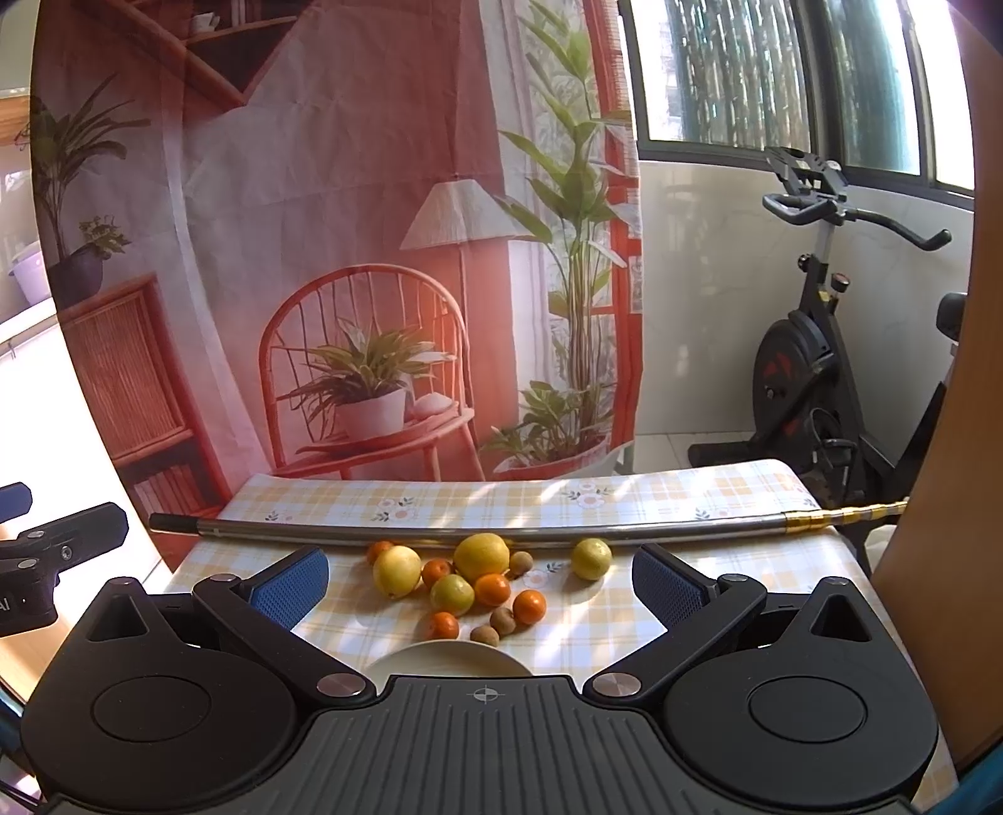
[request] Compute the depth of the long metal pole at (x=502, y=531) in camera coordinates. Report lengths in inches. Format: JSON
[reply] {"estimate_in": 22}
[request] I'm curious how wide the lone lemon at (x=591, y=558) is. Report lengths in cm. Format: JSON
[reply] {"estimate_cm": 5}
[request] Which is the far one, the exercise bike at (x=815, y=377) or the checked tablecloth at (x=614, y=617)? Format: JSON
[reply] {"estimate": "exercise bike"}
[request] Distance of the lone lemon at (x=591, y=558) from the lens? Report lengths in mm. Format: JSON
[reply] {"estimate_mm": 496}
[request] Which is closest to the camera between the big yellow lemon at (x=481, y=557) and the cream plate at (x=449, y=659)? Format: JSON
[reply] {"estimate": "cream plate"}
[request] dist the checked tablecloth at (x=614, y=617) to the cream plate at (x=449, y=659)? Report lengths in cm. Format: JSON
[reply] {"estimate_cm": 18}
